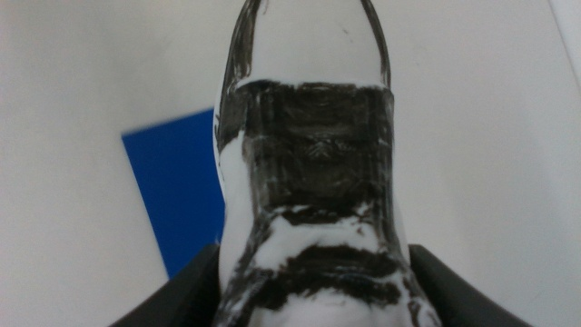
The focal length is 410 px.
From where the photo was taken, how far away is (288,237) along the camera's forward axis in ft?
0.315

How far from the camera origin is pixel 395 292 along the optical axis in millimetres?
123

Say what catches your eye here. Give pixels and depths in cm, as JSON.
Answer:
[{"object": "blue mat", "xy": [177, 185], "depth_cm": 30.7}, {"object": "shoe", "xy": [309, 182], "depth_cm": 10.3}]

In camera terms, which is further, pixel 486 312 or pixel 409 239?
pixel 409 239

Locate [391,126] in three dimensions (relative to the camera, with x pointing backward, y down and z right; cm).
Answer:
(-34.1, -3.0, 8.4)

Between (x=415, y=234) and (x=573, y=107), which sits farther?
(x=573, y=107)

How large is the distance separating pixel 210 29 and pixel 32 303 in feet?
0.767

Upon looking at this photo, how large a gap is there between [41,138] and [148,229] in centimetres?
9.7

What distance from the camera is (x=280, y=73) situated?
116 mm

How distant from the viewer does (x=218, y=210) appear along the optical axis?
0.310 m

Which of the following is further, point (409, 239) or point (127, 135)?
point (409, 239)

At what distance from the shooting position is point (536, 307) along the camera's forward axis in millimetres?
359

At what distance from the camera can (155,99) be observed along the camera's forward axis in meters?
0.309

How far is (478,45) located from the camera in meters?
0.362

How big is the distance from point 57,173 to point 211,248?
0.757 feet

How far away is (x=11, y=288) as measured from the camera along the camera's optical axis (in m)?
0.279

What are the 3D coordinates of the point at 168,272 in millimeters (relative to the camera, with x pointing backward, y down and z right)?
(-301, 80, -89)

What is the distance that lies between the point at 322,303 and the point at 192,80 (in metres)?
0.258
